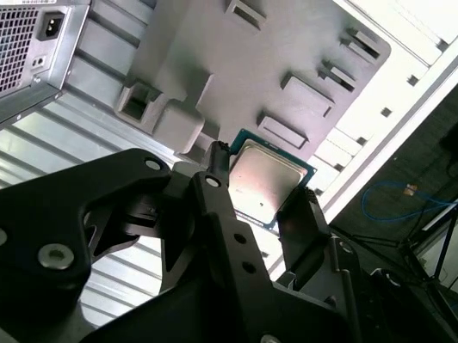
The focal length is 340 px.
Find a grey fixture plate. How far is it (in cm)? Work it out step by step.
Pixel: (194, 36)
Opposite edges: (138, 50), (363, 88)
Span in pixels = sqrt((363 - 138)^2 + (88 - 50)^2) = 228 px
Actual span ≈ 23.2 cm
Depth = focal length * actual span / span in pixels = 340 * 23.2 / 228 = 34.6 cm
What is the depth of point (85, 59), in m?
0.35
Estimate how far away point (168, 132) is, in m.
0.24
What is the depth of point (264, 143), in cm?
14.2
